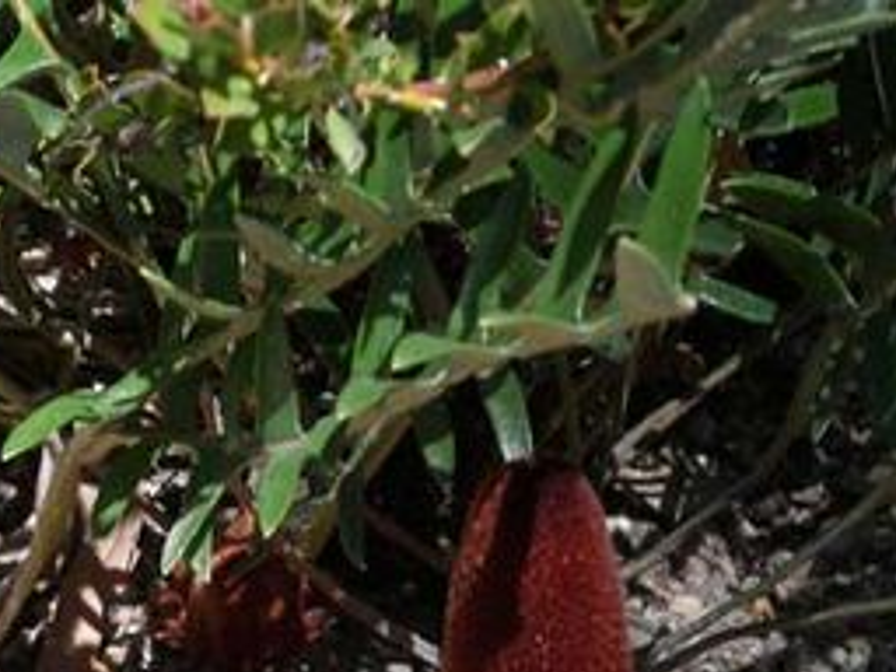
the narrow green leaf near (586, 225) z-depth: 31.1 inches
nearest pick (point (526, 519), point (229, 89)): Point (229, 89)
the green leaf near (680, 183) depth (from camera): 30.9 inches
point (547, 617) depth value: 33.5 inches
